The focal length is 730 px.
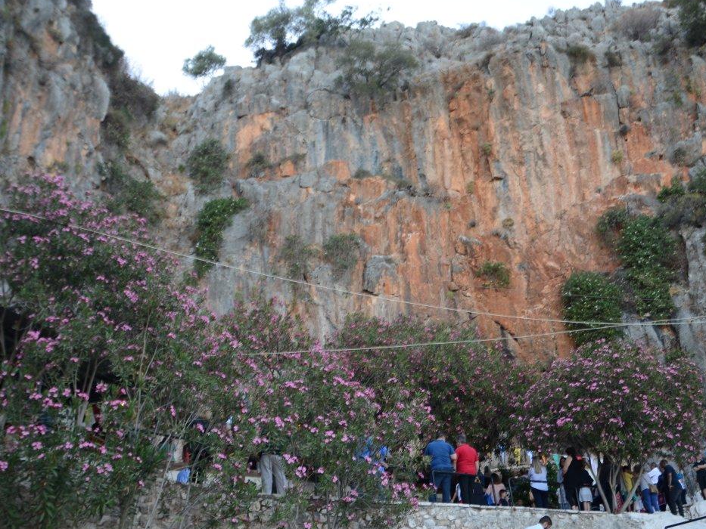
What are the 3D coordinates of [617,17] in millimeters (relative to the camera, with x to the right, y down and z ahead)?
(12961, -12122, 35630)

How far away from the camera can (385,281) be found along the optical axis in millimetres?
26951

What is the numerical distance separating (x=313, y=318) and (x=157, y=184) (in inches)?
359

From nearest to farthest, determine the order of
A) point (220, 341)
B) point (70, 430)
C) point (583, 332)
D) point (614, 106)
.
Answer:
point (70, 430)
point (220, 341)
point (583, 332)
point (614, 106)

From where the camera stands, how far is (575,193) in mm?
29465

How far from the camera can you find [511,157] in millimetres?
30564

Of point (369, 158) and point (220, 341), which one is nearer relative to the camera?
point (220, 341)

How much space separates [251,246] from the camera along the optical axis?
27394 mm

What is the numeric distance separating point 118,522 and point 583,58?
28.7 metres

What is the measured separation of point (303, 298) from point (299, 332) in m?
7.71

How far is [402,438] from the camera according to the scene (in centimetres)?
1241

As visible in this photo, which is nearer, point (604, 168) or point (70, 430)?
point (70, 430)

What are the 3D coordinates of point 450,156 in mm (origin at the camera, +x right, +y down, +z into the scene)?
(4185, -4610, 31325)

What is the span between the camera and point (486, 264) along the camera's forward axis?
1093 inches

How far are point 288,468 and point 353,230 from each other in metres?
17.7

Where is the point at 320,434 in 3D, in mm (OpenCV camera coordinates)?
(-514, 2699, 11606)

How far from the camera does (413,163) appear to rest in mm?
31392

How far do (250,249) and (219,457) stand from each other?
16976 mm

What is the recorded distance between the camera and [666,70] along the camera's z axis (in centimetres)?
3195

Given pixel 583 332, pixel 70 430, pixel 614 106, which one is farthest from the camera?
pixel 614 106

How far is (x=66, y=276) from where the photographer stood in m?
13.3

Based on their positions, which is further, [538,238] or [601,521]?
[538,238]

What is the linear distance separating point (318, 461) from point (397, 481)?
1.77 meters
